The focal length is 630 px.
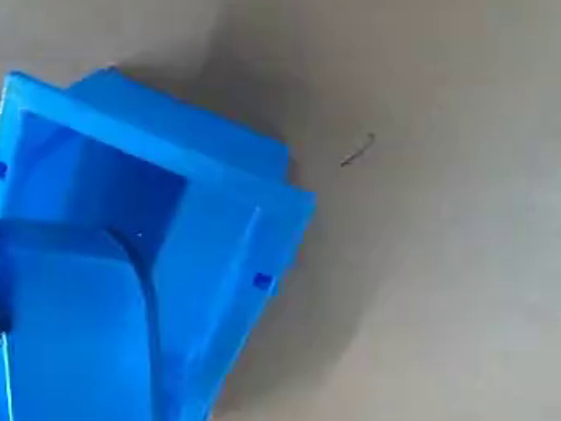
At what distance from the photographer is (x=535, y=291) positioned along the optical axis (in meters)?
0.302

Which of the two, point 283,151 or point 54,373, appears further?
point 283,151

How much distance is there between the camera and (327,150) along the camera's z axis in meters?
0.284

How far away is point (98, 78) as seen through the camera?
0.855 ft

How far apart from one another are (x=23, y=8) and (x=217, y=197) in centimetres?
12.0

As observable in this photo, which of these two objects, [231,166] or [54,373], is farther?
[231,166]

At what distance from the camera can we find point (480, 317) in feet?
1.017

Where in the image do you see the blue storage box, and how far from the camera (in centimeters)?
(106, 174), 28.7 centimeters

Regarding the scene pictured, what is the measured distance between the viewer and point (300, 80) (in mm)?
273

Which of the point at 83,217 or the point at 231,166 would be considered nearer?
the point at 231,166

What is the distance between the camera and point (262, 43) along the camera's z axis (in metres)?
0.268

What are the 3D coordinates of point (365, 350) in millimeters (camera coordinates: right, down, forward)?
(42, 71, 324)

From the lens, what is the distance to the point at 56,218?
0.266 m

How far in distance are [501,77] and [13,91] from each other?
18.7 centimetres

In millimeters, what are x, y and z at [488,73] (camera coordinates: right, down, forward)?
(82, -54, 266)

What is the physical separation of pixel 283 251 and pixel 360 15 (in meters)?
0.105

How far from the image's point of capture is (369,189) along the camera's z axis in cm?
28.9

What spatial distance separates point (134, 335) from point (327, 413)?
0.711ft
